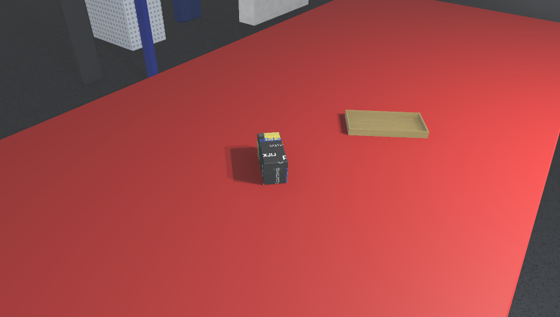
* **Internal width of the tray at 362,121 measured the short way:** 0.049 m
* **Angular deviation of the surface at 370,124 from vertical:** 90 degrees
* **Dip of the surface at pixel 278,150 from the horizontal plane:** 0 degrees
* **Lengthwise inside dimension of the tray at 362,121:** 0.103 m
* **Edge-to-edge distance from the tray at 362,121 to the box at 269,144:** 0.105 m
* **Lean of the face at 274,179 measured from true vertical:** 0 degrees
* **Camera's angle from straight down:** 54 degrees
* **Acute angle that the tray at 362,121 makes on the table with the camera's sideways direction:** 2 degrees
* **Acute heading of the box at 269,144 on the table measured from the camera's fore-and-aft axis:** 10 degrees
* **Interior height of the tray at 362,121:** 0.008 m
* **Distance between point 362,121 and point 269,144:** 0.172 m
